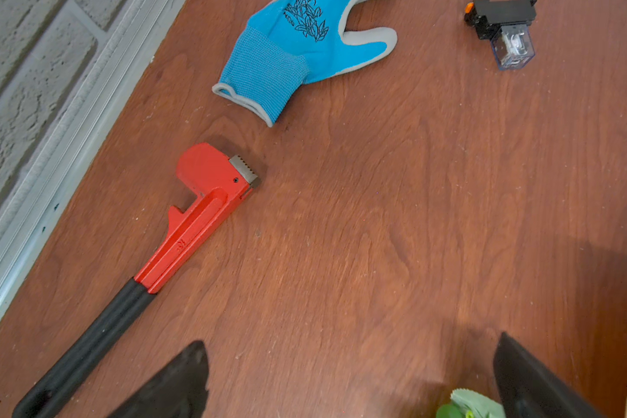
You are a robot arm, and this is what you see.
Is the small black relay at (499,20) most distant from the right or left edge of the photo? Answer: left
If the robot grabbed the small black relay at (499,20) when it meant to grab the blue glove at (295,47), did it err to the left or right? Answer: right
